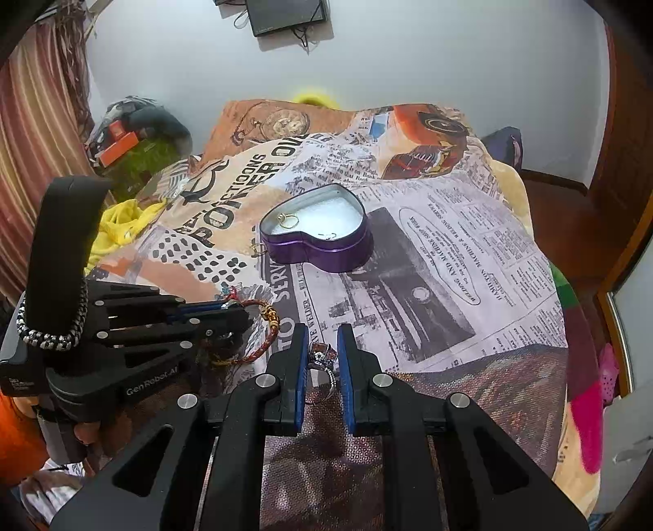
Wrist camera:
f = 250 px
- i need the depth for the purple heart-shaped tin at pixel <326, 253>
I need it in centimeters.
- 20.1 centimeters
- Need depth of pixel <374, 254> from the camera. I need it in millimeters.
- 219 millimeters
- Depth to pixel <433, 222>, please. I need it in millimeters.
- 231 millimeters
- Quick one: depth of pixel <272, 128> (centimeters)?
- 56.7 centimeters
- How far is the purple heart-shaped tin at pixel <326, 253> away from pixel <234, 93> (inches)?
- 60.5 inches
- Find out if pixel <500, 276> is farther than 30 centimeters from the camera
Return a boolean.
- False
